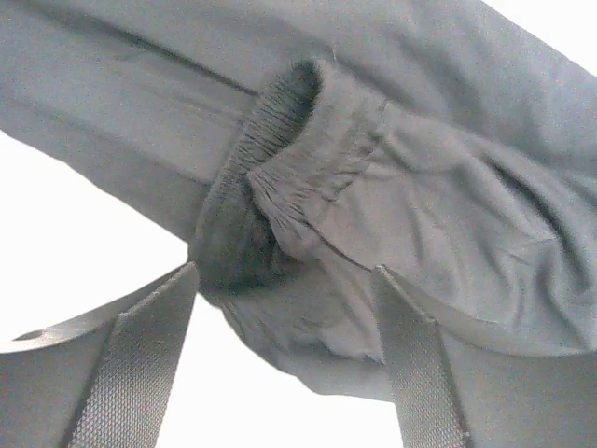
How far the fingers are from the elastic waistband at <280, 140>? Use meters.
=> 0.096 meters
